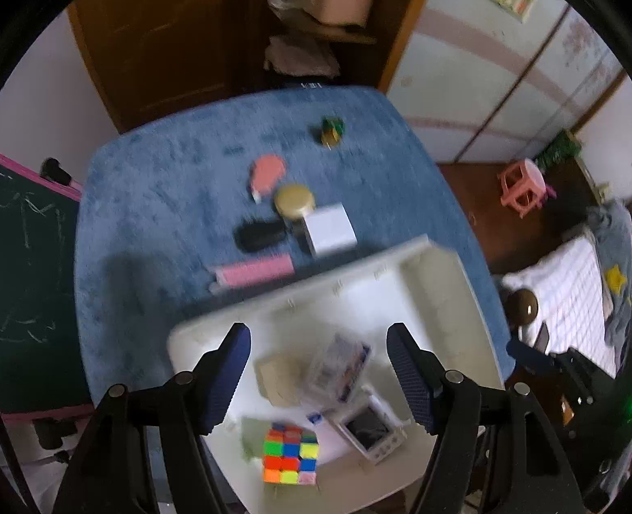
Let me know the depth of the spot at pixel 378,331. 295 mm
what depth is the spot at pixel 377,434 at 229 mm
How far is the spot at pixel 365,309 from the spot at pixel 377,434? 158 mm
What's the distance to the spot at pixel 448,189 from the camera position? 390 mm
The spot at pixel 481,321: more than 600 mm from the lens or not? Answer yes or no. No
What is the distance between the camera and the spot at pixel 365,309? 302 mm
